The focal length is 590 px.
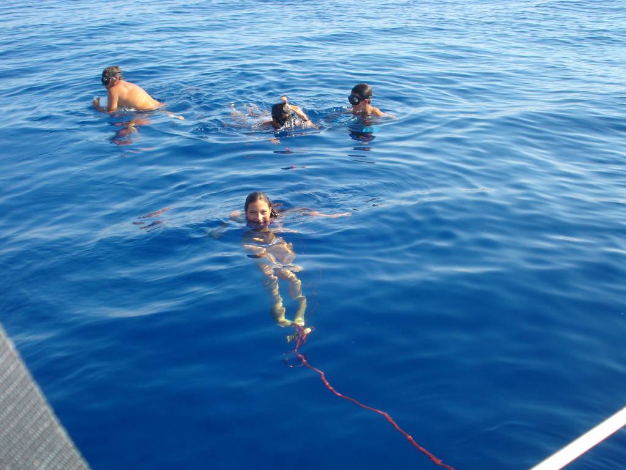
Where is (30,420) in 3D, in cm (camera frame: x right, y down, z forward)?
(-105, 69, 218)

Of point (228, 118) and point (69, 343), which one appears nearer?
point (69, 343)

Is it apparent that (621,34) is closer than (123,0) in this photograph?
Yes

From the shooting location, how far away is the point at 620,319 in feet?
17.8

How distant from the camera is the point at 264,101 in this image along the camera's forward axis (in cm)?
1216

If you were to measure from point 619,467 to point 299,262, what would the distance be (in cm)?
354

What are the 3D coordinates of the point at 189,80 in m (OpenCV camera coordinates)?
(-2.79, -3.50, 13.28)

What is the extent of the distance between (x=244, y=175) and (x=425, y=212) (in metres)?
2.70

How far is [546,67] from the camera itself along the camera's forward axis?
15.1m

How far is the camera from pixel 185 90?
12.6 meters

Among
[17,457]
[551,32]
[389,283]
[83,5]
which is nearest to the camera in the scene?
[17,457]

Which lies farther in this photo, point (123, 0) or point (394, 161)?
point (123, 0)

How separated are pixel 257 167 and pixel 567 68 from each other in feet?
33.1

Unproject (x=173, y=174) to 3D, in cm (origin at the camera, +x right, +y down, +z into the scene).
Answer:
(-205, -88, 861)

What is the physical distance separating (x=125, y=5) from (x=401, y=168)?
1884 cm

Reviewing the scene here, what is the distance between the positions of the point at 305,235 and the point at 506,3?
22769 mm

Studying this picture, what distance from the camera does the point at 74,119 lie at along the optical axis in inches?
431

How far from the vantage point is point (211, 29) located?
1905cm

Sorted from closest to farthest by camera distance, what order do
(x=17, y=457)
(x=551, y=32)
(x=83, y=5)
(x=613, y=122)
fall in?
1. (x=17, y=457)
2. (x=613, y=122)
3. (x=551, y=32)
4. (x=83, y=5)

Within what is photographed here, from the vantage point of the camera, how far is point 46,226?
7.20 m

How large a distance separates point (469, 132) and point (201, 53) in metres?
8.48

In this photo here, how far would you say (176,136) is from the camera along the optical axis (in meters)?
10.2

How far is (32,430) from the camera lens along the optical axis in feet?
7.14
